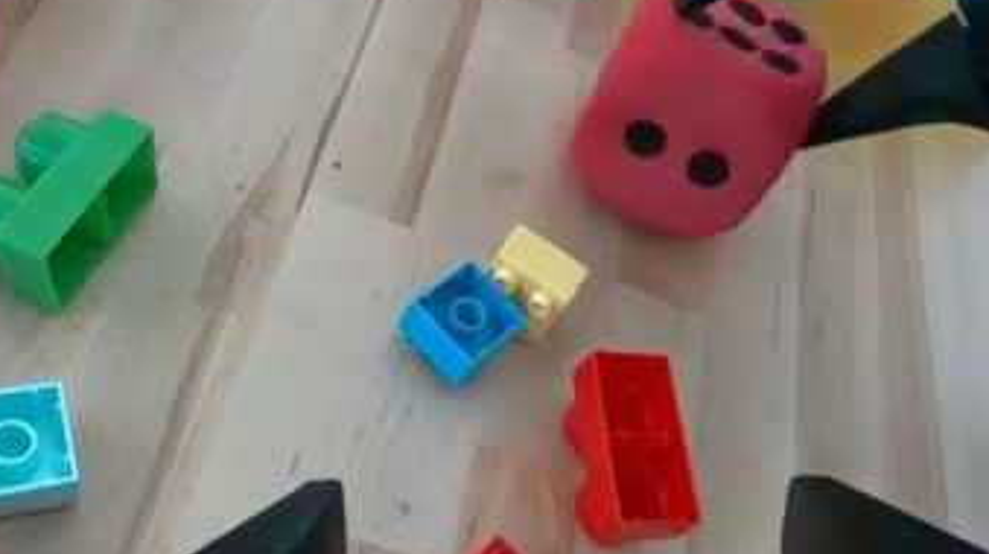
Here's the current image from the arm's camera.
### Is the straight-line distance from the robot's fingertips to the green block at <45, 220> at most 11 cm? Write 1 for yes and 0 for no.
0

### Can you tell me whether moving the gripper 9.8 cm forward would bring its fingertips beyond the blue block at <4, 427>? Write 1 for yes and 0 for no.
0

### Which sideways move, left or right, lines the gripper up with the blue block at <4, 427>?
left

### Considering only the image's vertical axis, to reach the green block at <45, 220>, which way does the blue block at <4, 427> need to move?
up

